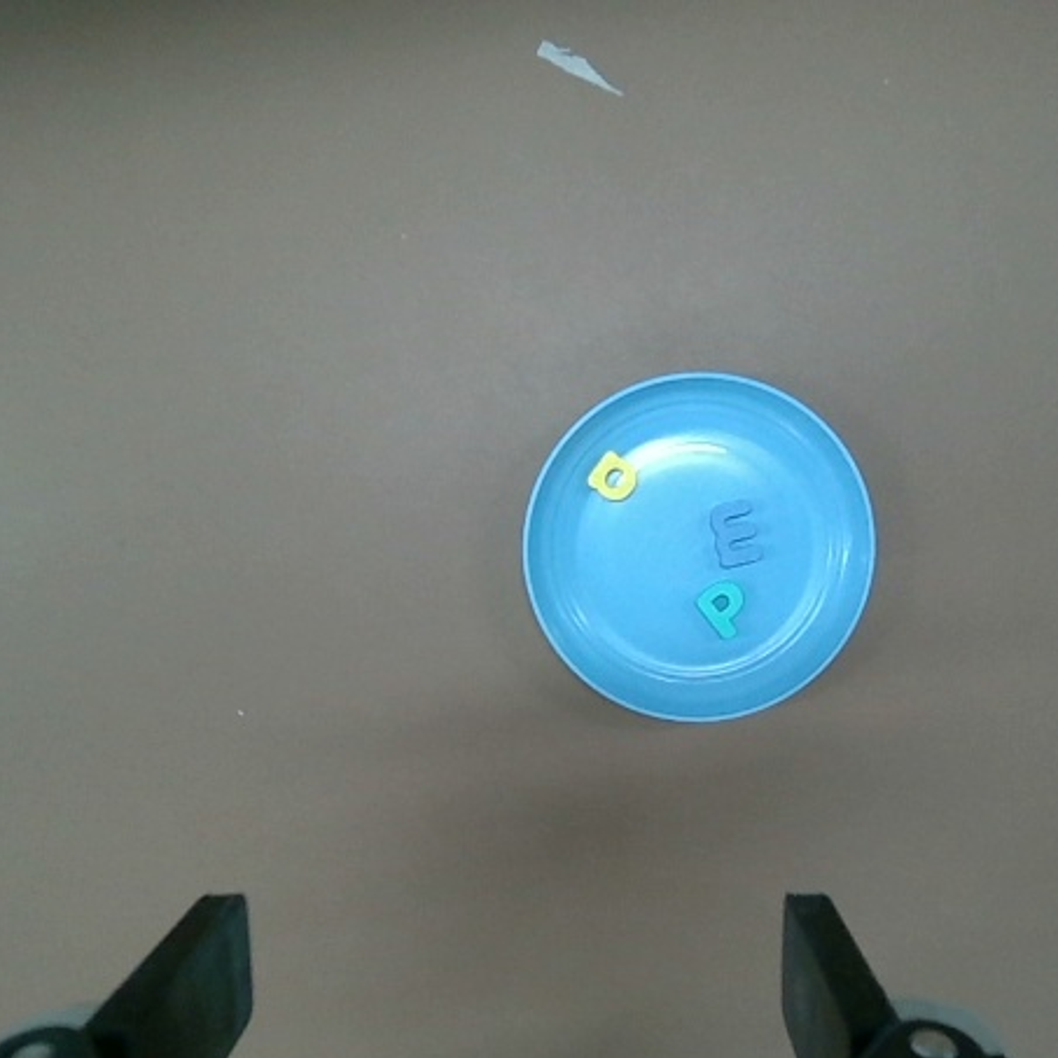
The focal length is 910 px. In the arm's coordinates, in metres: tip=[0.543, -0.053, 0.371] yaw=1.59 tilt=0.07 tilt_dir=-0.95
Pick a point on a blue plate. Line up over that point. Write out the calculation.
Blue plate: pixel (697, 531)
Going straight down, the gripper lands at: (595, 597)
Gap right in the picture ≈ 0.061 m
Gap up in the picture ≈ 0.037 m
Picture right, in the arm's axes = (cos(yaw), sin(yaw)) = (cos(1.59), sin(1.59)) = (-0.019, 1.000)
Picture up, in the arm's axes = (-sin(yaw), cos(yaw)) = (-1.000, -0.019)
Move = gap right × picture right + gap up × picture up = 0.061 × (-0.019, 1.000) + 0.037 × (-1.000, -0.019) = (-0.038, 0.060) m
New position = tip + move = (0.543, -0.053) + (-0.038, 0.060) = (0.505, 0.007) m
Distance to move = √((-0.038)² + 0.060²) = 0.071 m
Lined up already (within 0.02 m)? 0.071 ≥ 0.02, so no
